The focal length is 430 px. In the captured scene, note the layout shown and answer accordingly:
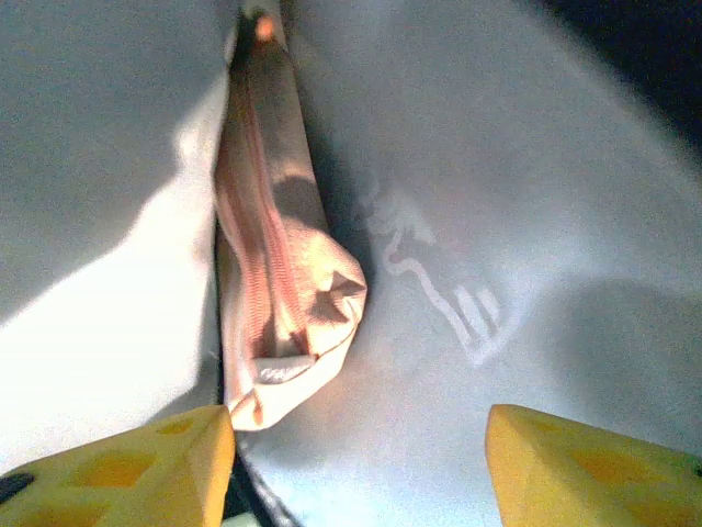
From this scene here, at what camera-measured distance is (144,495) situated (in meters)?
0.06

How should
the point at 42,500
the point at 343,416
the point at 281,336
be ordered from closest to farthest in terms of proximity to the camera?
the point at 42,500
the point at 281,336
the point at 343,416

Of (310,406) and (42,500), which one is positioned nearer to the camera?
(42,500)

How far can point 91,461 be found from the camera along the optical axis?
69 mm

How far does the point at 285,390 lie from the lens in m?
0.16

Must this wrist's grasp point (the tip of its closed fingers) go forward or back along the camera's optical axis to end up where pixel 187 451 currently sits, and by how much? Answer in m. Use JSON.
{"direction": "back", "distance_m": 0.022}

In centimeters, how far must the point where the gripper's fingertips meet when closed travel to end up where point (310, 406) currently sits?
12.7

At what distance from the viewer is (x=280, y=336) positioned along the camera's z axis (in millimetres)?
164

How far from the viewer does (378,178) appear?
17.0 cm

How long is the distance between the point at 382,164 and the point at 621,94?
0.282 ft

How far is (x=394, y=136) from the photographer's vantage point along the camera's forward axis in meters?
0.16

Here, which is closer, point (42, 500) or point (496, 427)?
point (42, 500)

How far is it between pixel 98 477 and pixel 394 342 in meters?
0.11

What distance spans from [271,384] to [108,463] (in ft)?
0.29

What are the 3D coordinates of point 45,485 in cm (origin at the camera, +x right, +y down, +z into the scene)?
(-4.4, 3.1, 6.0)

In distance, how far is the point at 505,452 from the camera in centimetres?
8.3

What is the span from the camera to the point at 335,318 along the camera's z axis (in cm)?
16.2

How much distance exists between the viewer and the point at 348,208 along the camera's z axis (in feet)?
0.61

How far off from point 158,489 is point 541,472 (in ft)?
0.19

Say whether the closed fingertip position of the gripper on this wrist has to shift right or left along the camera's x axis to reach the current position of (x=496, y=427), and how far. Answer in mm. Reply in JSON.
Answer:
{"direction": "right", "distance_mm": 28}

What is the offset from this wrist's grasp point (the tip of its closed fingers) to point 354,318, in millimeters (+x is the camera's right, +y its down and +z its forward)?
(-1, -15, 73)

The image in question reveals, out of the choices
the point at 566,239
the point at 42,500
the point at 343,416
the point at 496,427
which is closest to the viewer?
the point at 42,500

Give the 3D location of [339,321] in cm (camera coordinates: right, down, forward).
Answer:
(-0.5, 2.0, 16.2)

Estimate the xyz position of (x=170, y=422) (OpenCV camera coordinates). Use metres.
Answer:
(-0.035, 0.030, 0.082)

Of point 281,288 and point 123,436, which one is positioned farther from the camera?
point 281,288

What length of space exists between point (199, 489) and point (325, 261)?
3.99 inches
